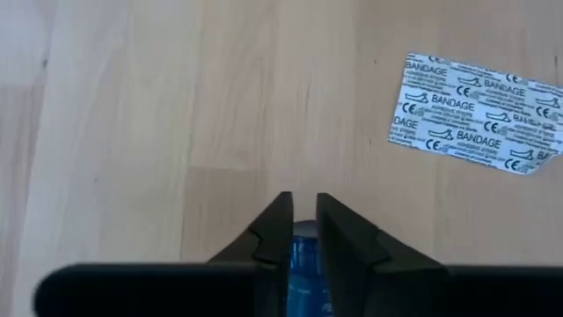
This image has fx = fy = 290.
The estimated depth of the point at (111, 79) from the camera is 17.1 cm.
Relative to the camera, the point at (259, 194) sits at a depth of 16.1 cm.
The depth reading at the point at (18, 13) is 17.8 cm.
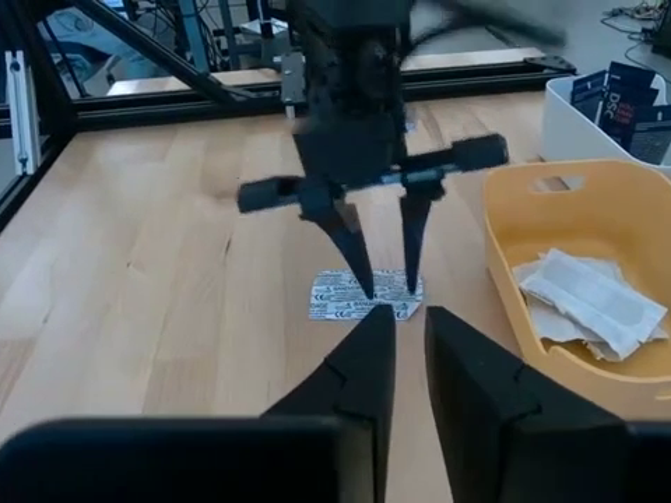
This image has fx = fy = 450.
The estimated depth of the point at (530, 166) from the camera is 35.1 cm.
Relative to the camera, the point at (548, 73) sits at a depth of 65.7 cm.
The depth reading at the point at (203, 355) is 34.0 cm.
